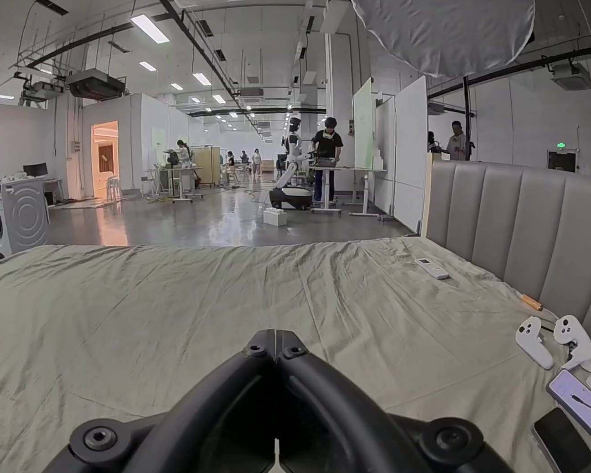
Next: pixel (68, 177) or pixel (406, 178), which is closer to the camera? pixel (406, 178)
Verify: pixel (100, 55) has smaller depth from the camera than pixel (414, 154). Write 1 for yes and 0 for no. 0
how far is it pixel (68, 177) to pixel (346, 60)
In feet, please. around 26.2 ft
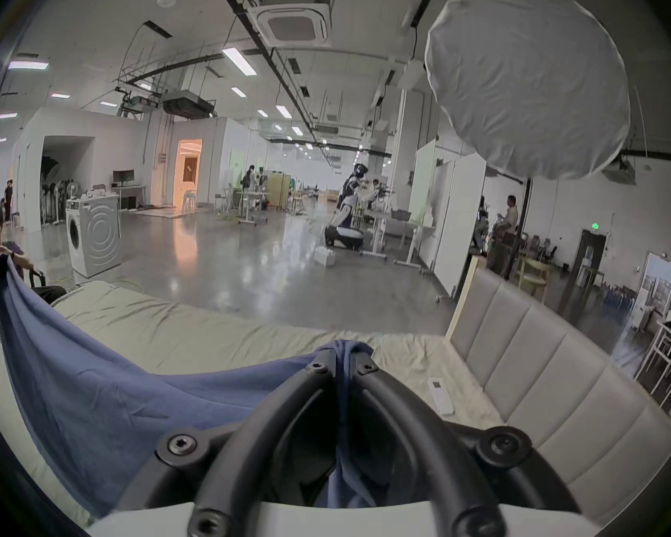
Next: pixel (460, 163) or pixel (283, 156), which is closer to the camera? pixel (460, 163)
Verify: pixel (414, 408) has smaller depth from the camera than pixel (476, 151). Write 1 for yes and 0 for no. 1
how far is it pixel (476, 151) to pixel (193, 372)
In feet, please. around 4.5 ft
